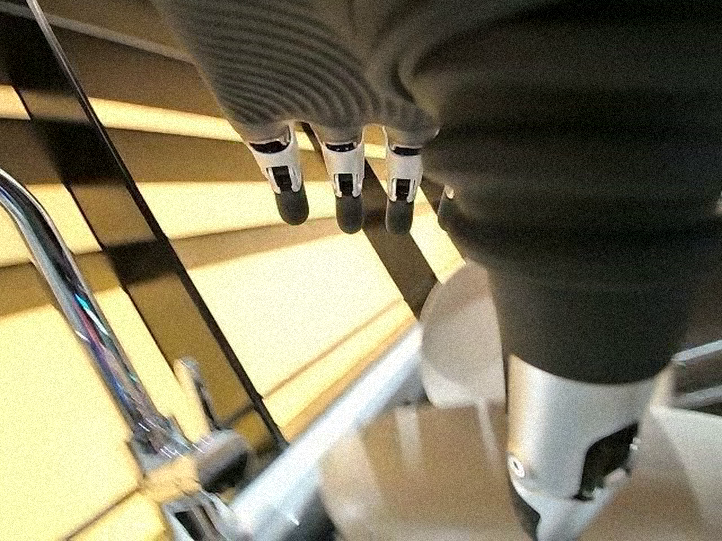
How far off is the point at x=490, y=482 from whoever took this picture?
about 5.5in

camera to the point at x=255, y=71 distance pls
about 2.8in

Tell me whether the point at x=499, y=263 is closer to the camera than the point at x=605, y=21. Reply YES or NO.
NO

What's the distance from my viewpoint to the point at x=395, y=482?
about 6.1in

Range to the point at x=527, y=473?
about 3.7in

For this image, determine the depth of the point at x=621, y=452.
about 3.2in

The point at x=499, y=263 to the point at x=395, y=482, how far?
about 5.0in

